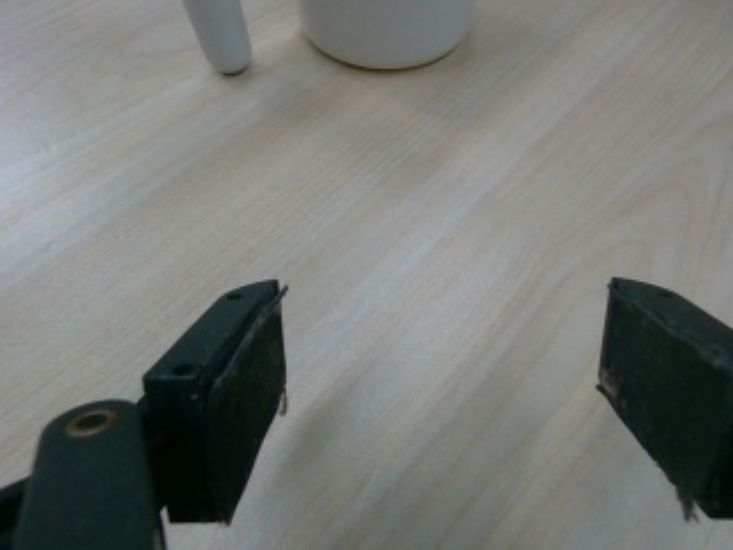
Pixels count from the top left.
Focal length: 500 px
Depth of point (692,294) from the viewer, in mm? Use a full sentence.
The distance between the lens and point (692,294) is 136 mm.
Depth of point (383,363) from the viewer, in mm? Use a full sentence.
The distance between the lens and point (383,363) is 130 mm.
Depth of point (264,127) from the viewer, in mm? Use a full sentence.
The distance between the lens and point (264,127) is 179 mm.
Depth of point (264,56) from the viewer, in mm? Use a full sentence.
The distance between the lens and point (264,56) is 201 mm.
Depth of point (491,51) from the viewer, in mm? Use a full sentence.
The distance between the lens and point (491,51) is 198 mm.
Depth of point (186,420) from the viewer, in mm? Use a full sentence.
The distance between the lens and point (186,420) is 67 mm.
